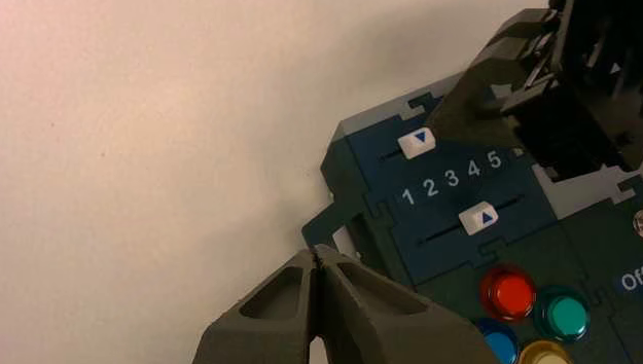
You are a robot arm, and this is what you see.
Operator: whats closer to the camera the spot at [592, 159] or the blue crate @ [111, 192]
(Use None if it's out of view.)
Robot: None
Operator: Locate a knob and estimate the distance from the camera (metres). (Use None if it's out of view.)
Robot: [417, 143], 0.275 m
Operator: please estimate depth for the spot at [143, 265]
Answer in metres.
Robot: roughly 0.336 m
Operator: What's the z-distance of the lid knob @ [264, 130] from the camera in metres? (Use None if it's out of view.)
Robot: None
Operator: Could you estimate how far the spot at [519, 56] is from the camera in metres?
Robot: roughly 0.203 m
